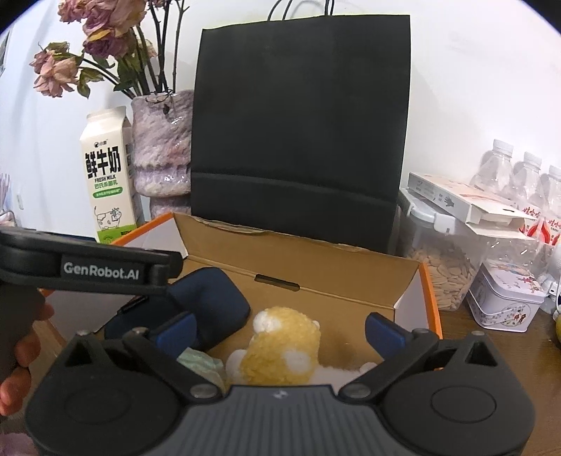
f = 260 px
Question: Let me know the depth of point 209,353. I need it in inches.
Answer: About 8.8 in from the camera.

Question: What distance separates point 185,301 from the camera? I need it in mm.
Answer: Point 185,301 sits about 220 mm away.

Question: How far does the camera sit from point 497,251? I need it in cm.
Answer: Roughly 27.4 cm.

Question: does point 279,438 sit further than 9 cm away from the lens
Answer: no

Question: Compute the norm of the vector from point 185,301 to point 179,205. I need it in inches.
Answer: Somewhere around 7.0 in.

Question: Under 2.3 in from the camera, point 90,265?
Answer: no

